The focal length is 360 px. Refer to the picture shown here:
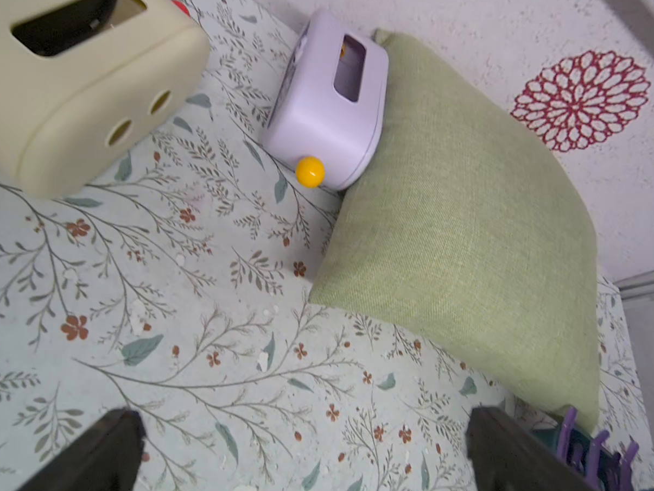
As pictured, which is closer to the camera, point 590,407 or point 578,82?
point 590,407

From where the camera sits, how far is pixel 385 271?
331 millimetres

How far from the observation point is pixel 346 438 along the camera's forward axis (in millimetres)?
359

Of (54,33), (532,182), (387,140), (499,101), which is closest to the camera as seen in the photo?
(54,33)

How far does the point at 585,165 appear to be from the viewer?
62.1 centimetres

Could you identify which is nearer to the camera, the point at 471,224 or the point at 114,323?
the point at 114,323

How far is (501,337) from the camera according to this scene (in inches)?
14.76

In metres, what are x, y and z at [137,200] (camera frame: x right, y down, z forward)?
(-0.170, -0.039, 0.319)

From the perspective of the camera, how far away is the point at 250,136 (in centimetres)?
41.0

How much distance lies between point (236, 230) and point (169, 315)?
98mm

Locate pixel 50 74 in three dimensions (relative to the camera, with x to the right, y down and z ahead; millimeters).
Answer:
(-172, -100, 214)

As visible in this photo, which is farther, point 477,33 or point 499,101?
point 499,101

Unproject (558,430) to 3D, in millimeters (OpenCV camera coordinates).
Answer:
(262, 195, 438)

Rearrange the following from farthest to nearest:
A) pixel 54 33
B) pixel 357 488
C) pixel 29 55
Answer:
pixel 357 488 > pixel 54 33 > pixel 29 55

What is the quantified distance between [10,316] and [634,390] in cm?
89.1

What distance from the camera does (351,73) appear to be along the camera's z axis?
38.5 cm

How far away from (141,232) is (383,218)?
0.721 feet

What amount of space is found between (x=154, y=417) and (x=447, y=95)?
441 millimetres

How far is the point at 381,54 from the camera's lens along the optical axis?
42.6cm

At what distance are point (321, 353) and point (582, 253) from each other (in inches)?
13.45

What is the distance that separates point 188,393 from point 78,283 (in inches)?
4.65

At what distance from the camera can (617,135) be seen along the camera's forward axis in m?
0.566

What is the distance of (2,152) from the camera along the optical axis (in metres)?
0.216
